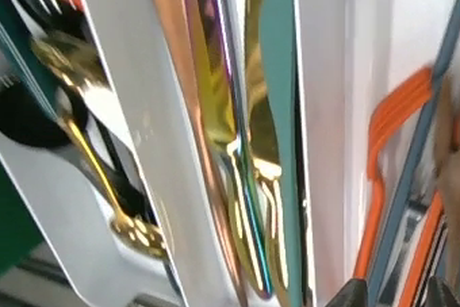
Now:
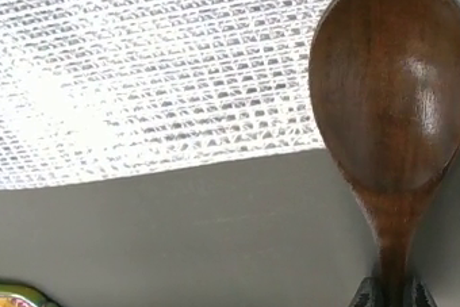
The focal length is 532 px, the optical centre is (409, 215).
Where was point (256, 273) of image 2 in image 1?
out of view
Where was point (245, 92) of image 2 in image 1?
out of view
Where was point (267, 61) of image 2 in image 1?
out of view
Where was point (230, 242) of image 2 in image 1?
out of view
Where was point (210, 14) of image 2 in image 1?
out of view
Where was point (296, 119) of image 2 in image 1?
out of view
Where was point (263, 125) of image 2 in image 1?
out of view
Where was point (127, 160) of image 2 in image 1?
out of view
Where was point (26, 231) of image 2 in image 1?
out of view
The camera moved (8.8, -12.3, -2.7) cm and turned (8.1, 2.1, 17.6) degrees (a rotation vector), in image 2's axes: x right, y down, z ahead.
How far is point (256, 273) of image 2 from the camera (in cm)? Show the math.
In image 1: out of view, so can't triangulate
Estimated depth ≈ 15.3 cm
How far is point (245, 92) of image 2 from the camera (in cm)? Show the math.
In image 1: out of view, so can't triangulate
Estimated depth ≈ 11.9 cm
